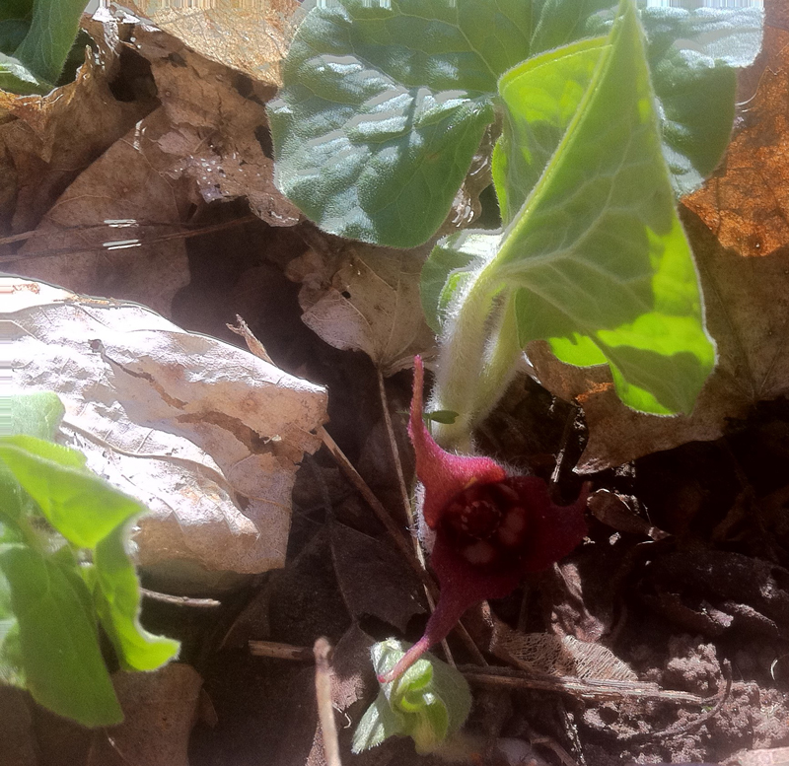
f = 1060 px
distance from camera to the maroon flower (m)? Round it. Answer: The depth is 0.14 meters.
Is it the pale dry leaf near (157,185) or the small green sprout that's farther from the camera? Answer: That's the pale dry leaf.
Is the decaying leaf fragment near (211,127) nearer to the camera than the dry grass blade near (582,685), or the other way round? Answer: Going with the dry grass blade.
What's the distance to the curled dead leaf near (172,423) from the camera position (m)? Round it. Answer: Somewhere near 0.14 meters.
distance from camera to point (323,216) (m)? Round it. Answer: 0.16 meters from the camera.
In this picture, how far from the camera is point (180,490) (m)? Round it. Answer: It's 0.14 meters away.
Compute the depth of point (397,226) in camera coordinates. Report lengths in m. Round it. Answer: 0.16 meters or so.
